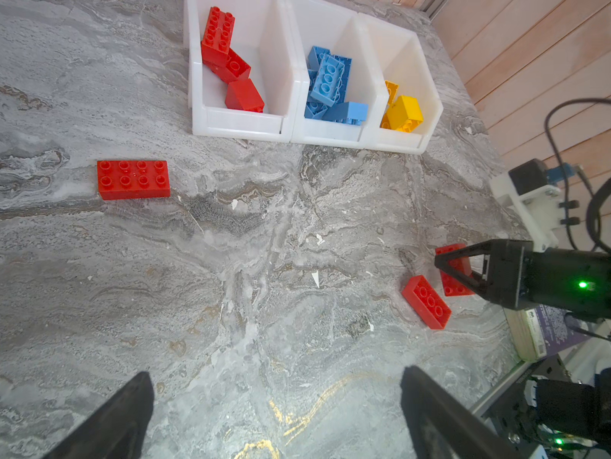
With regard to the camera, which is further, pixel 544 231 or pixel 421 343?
pixel 421 343

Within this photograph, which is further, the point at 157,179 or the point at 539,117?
the point at 539,117

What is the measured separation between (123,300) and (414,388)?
0.816 ft

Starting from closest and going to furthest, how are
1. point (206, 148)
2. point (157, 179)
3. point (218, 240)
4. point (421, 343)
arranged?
1. point (157, 179)
2. point (218, 240)
3. point (206, 148)
4. point (421, 343)

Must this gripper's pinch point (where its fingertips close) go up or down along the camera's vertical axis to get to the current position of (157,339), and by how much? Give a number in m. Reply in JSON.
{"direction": "down", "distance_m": 0.044}

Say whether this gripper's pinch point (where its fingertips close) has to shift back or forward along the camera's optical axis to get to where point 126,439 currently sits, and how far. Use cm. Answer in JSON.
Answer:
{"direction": "back", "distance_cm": 2.1}

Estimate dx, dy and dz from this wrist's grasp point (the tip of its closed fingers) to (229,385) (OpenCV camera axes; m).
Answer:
(-0.065, 0.091, 0.152)

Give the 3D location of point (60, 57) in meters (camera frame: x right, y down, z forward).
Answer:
(-0.274, -0.180, 0.264)

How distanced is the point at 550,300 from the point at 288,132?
32.3 centimetres

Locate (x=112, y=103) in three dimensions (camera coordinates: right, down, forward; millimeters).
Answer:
(-221, -134, 274)

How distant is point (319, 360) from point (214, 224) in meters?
0.188

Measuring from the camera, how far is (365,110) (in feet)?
1.190

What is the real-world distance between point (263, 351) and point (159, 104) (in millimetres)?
297

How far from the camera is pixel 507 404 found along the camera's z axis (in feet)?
1.296

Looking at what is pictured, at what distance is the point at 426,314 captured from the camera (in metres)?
0.365

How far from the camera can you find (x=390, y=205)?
1.386 feet

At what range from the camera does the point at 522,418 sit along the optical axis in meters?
0.398

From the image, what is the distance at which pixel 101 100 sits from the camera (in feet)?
0.884

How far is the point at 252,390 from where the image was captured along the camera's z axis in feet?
0.829

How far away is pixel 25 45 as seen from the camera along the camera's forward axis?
25.1cm

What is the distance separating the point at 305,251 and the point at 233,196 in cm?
11.0

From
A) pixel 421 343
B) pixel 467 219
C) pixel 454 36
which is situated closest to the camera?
pixel 421 343

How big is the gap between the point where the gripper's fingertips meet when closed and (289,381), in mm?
205

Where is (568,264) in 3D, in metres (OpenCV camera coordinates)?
(0.249, 0.032, 0.276)

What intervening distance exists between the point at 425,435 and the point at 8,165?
1.186ft

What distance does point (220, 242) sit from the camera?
0.928 ft

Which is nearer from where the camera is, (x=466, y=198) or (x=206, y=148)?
(x=206, y=148)
